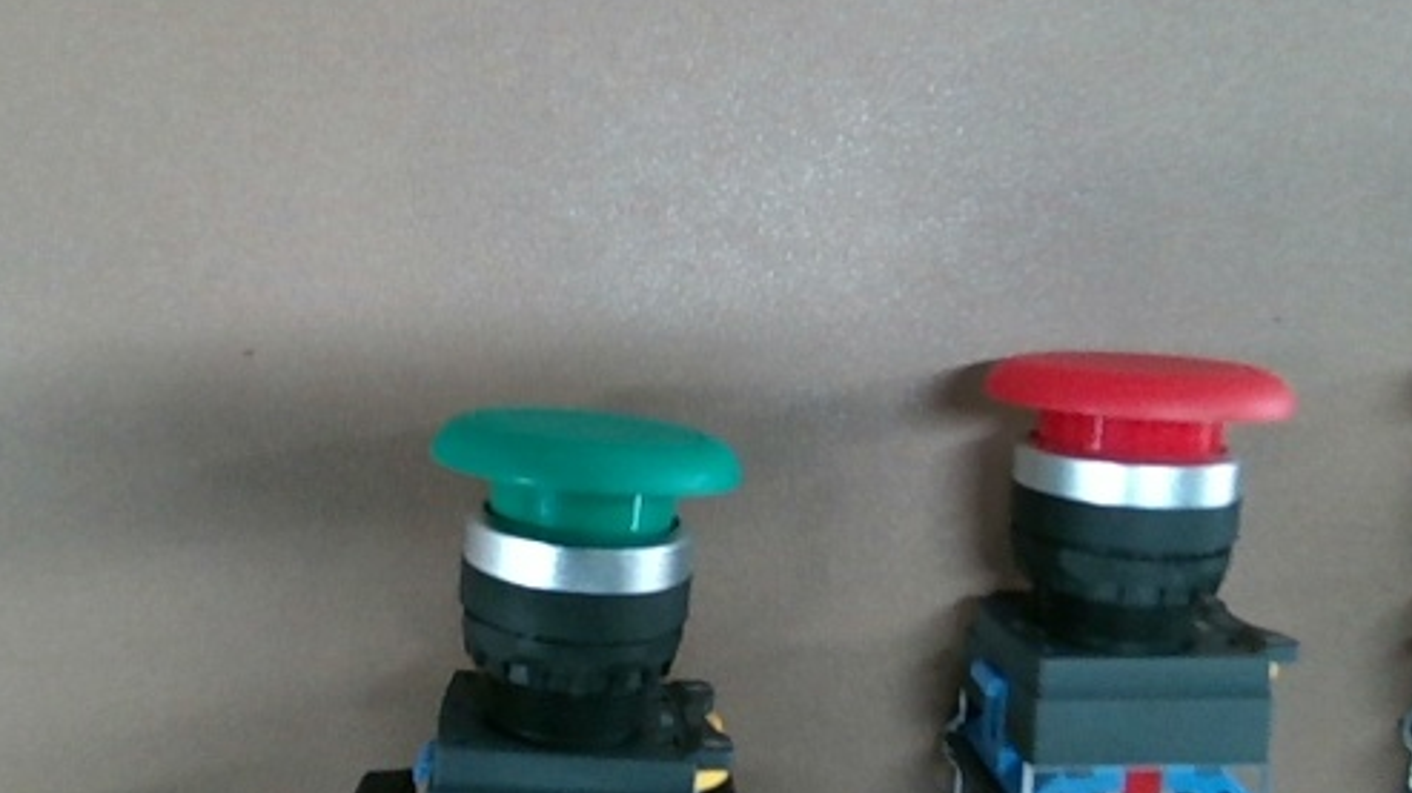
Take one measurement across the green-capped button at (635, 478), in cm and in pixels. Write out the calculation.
Actual size: about 3.0 cm
Edge pixels: (485, 478), (740, 478)
Size in the image = 740 - 485 = 255 px
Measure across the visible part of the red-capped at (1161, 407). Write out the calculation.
Actual size: about 3.1 cm
Edge pixels: (1032, 407), (1293, 407)
Size in the image = 1293 - 1032 = 261 px
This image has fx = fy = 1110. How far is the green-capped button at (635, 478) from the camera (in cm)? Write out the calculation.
Depth = focal length * actual size / size in the image = 1110 * 3.0 / 255 = 13.1 cm
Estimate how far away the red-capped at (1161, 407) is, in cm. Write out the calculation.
Depth = focal length * actual size / size in the image = 1110 * 3.1 / 261 = 13.2 cm
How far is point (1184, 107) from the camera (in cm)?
16.4
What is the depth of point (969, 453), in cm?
16.8
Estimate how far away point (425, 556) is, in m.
0.167
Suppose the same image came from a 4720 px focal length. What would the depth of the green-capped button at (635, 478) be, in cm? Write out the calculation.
Depth = focal length * actual size / size in the image = 4720 * 3.0 / 255 = 55.5 cm
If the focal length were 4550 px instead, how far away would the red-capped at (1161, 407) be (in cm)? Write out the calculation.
Depth = focal length * actual size / size in the image = 4550 * 3.1 / 261 = 54.0 cm
